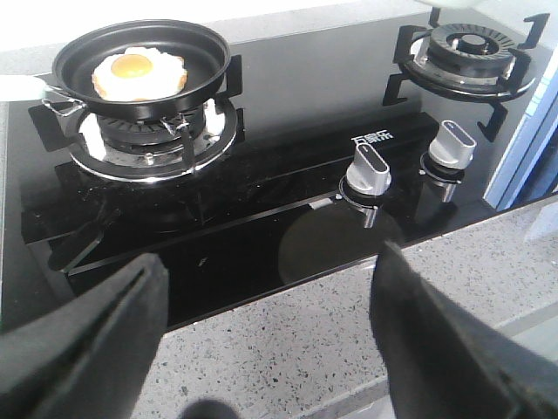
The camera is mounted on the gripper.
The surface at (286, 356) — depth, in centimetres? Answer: 29.4 centimetres
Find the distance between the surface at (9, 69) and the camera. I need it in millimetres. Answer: 563 millimetres
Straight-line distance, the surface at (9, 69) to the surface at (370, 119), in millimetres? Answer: 470 millimetres
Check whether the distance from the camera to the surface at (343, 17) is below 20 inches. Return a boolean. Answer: false
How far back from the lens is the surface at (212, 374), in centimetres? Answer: 28.4 centimetres
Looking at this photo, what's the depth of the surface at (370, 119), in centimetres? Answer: 49.3 centimetres
